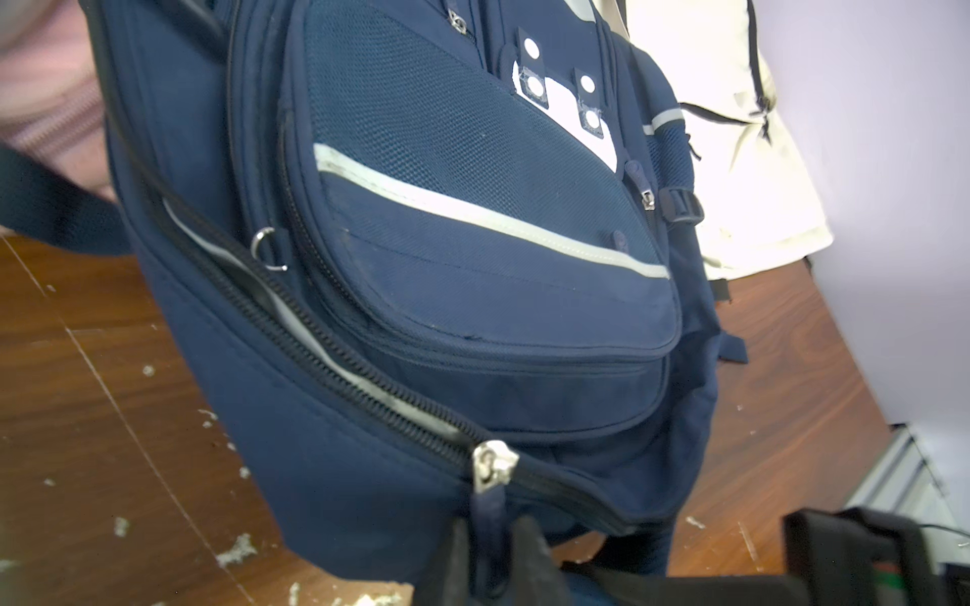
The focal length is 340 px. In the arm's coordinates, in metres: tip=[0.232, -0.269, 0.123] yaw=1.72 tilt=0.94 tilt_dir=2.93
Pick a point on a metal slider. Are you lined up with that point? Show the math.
Metal slider: pixel (492, 463)
Going straight down, the gripper lands at: (483, 503)
Error right in the image ≈ -0.004 m
Error up in the image ≈ 0.010 m
Image right, in the arm's axes = (cos(yaw), sin(yaw)) = (cos(1.72), sin(1.72)) = (-0.149, 0.989)
Image up, in the arm's axes = (-sin(yaw), cos(yaw)) = (-0.989, -0.149)
Move = error right × image right + error up × image up = -0.004 × (-0.149, 0.989) + 0.010 × (-0.989, -0.149) = (-0.009, -0.005) m
Target = tip + move = (0.232, -0.269) + (-0.009, -0.005) = (0.223, -0.274) m
Distance to move = √((-0.009)² + (-0.005)²) = 0.010 m
Lined up (within 0.02 m)? 0.010 < 0.02, so yes
